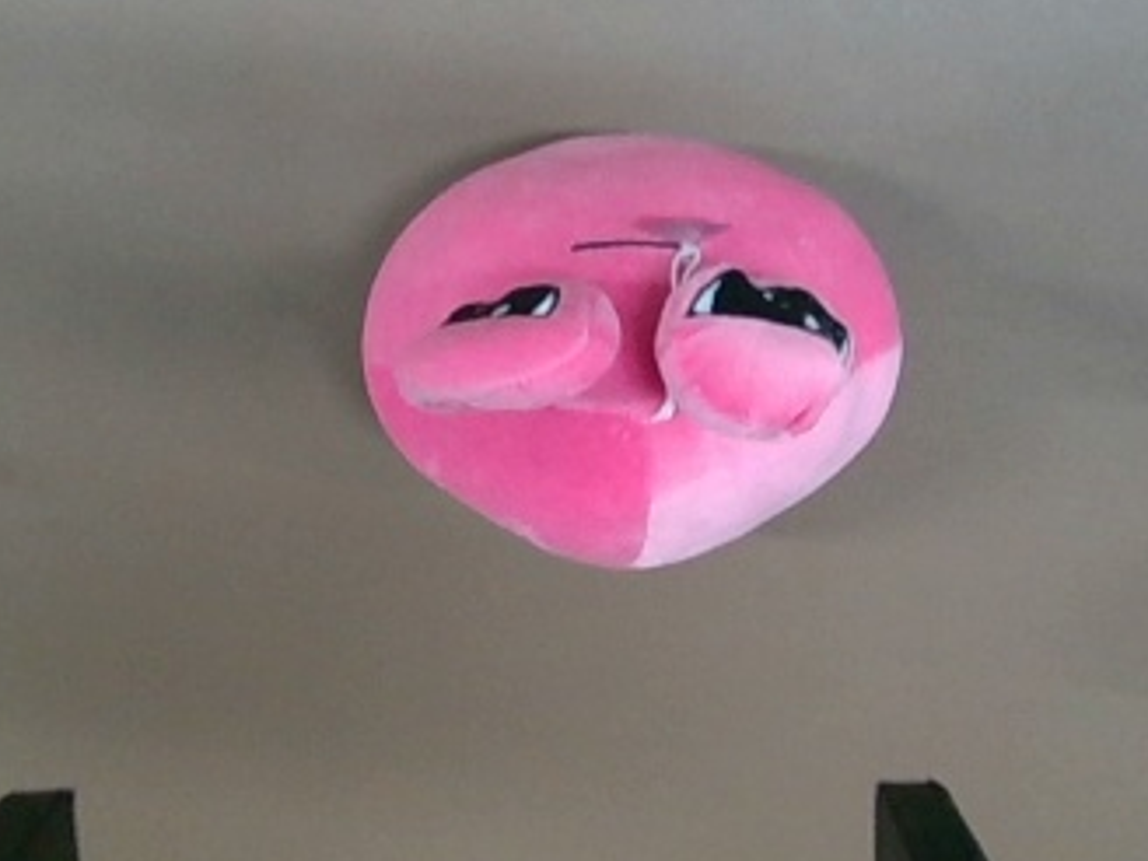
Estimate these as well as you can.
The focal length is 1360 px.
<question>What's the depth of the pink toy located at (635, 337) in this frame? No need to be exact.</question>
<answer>40 cm</answer>
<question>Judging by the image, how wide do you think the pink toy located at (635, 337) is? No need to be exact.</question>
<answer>17 cm</answer>
